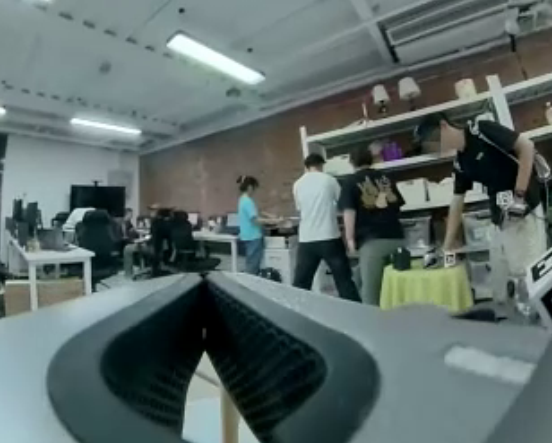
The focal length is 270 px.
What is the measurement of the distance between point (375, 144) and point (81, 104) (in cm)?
427.7

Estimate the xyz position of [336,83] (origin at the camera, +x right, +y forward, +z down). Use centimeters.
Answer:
(87.7, 334.7, -177.2)

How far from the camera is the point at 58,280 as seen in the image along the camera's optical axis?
2.00 meters

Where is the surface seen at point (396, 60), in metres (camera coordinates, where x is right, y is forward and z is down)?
(1.594, 2.924, -1.843)

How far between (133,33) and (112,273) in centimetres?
270.5

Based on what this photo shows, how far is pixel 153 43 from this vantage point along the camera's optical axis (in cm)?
215.3

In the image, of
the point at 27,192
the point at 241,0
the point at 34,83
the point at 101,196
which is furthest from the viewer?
the point at 101,196

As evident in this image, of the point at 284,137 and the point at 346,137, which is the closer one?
the point at 346,137

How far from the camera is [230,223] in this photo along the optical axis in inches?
166.62

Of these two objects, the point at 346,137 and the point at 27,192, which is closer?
the point at 346,137

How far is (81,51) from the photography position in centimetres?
197.2

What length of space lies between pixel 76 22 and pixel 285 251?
3.43m

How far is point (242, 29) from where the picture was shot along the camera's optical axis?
7.252 feet

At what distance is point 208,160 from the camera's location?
15.488 ft

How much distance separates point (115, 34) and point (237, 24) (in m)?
1.25

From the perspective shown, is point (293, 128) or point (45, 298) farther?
point (293, 128)

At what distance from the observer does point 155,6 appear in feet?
5.31

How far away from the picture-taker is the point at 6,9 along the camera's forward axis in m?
1.06

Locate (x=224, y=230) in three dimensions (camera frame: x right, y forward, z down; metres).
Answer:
(-0.790, 4.314, 0.157)

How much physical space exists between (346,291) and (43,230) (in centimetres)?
292.2

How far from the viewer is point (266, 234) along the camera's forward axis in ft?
12.22

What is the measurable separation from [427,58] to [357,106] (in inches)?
41.13

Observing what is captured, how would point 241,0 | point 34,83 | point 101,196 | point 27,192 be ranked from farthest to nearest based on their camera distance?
point 101,196, point 27,192, point 34,83, point 241,0
